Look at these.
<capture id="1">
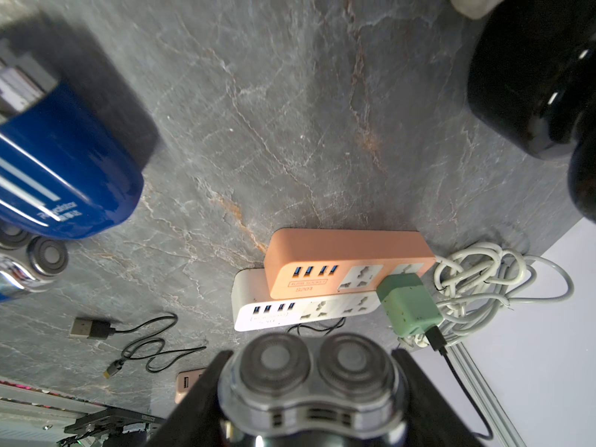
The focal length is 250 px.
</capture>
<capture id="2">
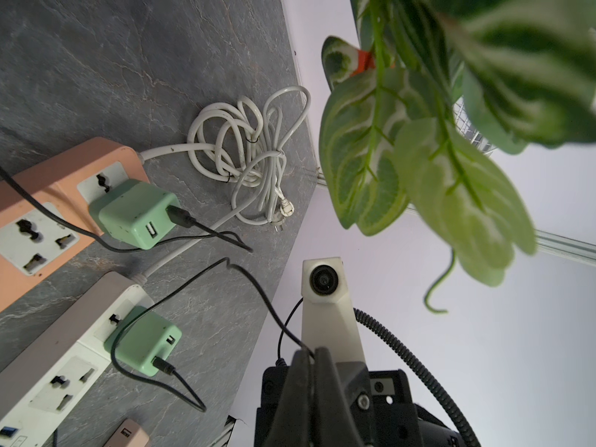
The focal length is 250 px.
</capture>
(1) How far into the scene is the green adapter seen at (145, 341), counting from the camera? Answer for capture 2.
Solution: Somewhere near 22.2 cm.
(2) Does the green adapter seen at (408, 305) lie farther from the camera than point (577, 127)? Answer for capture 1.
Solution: yes
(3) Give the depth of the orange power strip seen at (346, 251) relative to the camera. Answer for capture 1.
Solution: 19.9 cm or so.
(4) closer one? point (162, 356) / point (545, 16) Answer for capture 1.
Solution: I'd say point (545, 16).
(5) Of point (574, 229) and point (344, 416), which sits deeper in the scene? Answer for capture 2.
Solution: Point (574, 229) is deeper.
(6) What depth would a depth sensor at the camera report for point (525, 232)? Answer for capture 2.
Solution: 6.0 cm.
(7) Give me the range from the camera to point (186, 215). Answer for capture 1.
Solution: The depth is 16.4 cm.
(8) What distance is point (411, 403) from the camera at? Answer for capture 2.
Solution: It's roughly 13.0 cm from the lens.
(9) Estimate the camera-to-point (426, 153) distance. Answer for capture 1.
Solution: I'd say 18.0 cm.
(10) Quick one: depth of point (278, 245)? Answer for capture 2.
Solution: Estimated at 64.4 cm.
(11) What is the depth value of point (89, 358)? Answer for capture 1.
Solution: The camera is 25.7 cm from point (89, 358).
